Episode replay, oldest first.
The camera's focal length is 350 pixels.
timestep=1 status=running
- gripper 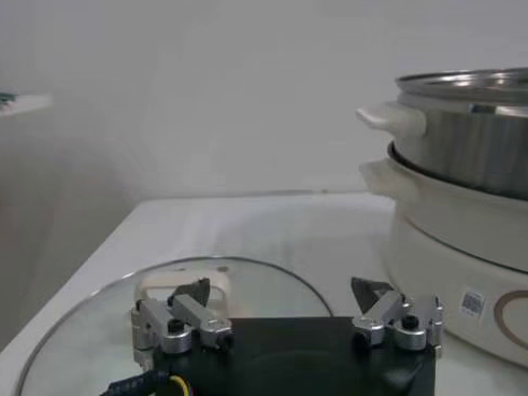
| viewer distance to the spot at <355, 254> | 46.7 centimetres |
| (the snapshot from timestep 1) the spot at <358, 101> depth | 62.2 centimetres |
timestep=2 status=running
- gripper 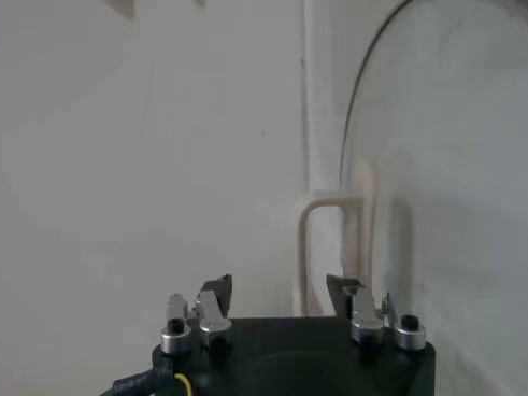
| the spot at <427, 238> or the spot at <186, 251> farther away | the spot at <186, 251> |
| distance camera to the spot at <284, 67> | 55.6 centimetres |
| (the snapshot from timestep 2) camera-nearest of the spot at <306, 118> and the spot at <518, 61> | the spot at <518, 61> |
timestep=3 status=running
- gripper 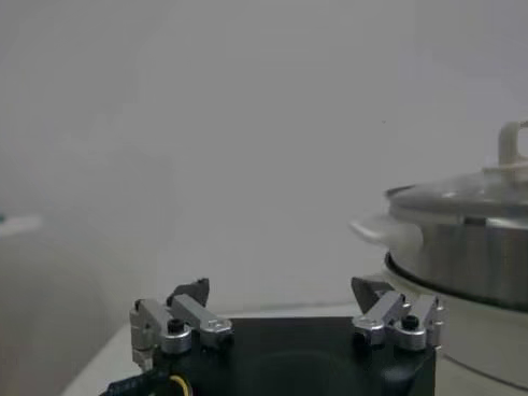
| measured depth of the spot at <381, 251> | 64.4 centimetres |
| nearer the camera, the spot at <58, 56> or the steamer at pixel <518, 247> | the steamer at pixel <518, 247> |
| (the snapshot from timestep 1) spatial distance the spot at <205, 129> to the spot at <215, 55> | 12.8 centimetres |
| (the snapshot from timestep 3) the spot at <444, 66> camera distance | 62.0 centimetres |
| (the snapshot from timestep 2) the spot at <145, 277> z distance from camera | 61.1 centimetres |
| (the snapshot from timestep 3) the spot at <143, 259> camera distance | 64.0 centimetres |
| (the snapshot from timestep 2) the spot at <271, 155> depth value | 58.1 centimetres |
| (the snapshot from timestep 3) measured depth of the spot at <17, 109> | 61.8 centimetres |
